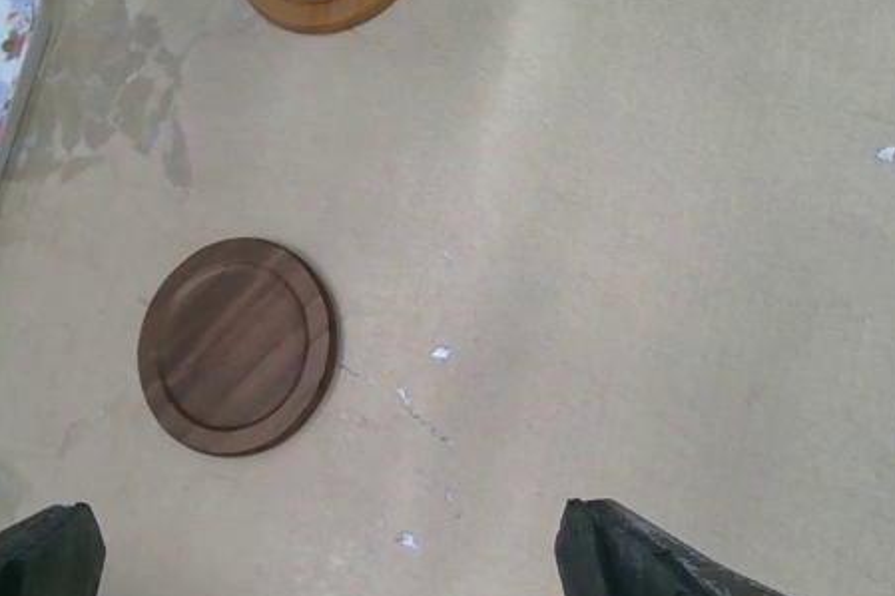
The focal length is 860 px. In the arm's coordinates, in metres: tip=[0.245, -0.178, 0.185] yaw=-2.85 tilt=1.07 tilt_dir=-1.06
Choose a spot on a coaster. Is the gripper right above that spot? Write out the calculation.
Coaster: pixel (238, 325)
Spot straight below the gripper: (531, 536)
Gap right in the picture ≈ -0.115 m
Gap up in the picture ≈ 0.084 m
Picture right, in the arm's axes = (cos(yaw), sin(yaw)) = (cos(-2.85), sin(-2.85)) = (-0.958, -0.287)
Picture up, in the arm's axes = (-sin(yaw), cos(yaw)) = (0.287, -0.958)
Move = gap right * picture right + gap up * picture up = -0.115 * (-0.958, -0.287) + 0.084 * (0.287, -0.958) = (0.134, -0.047) m
New position = tip + move = (0.245, -0.178) + (0.134, -0.047) = (0.379, -0.225) m
Distance to move = sqrt(0.134^2 + (-0.047)^2) = 0.142 m
Lined up (within 0.02 m)? 0.142 >= 0.02, so no
